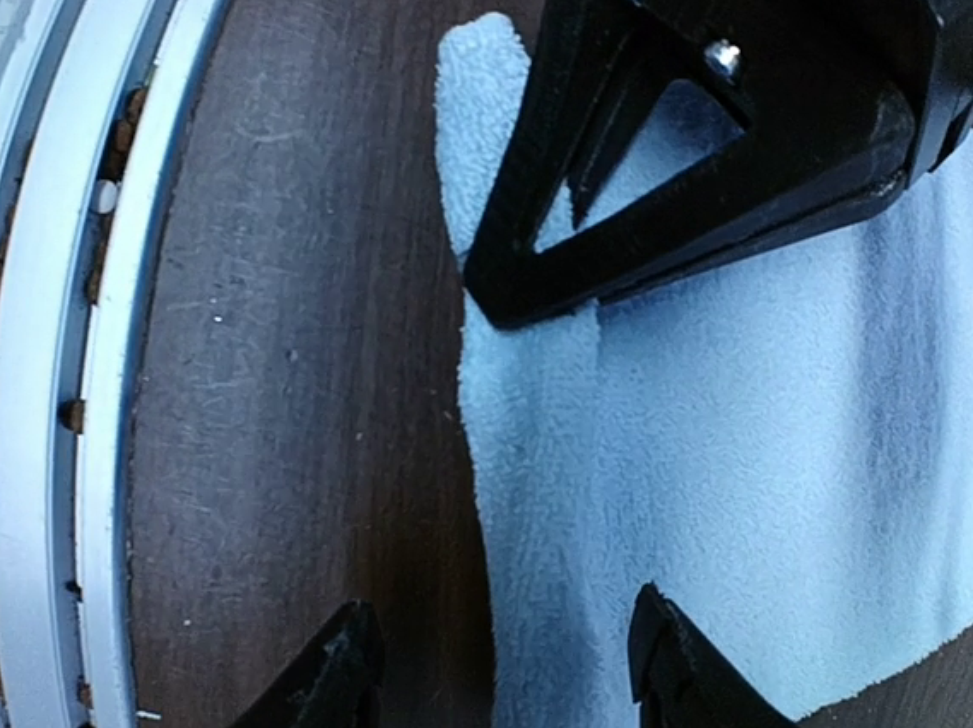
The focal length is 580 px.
The horizontal offset in the image from the tool tip to the pale blue towel seen at (765, 429) is 62 millimeters right.
In the wrist camera image, pointing straight at the pale blue towel seen at (765, 429) requires the gripper to move up.
The along-axis distance from the fingertips to the pale blue towel seen at (765, 429) works out to 45 millimeters.
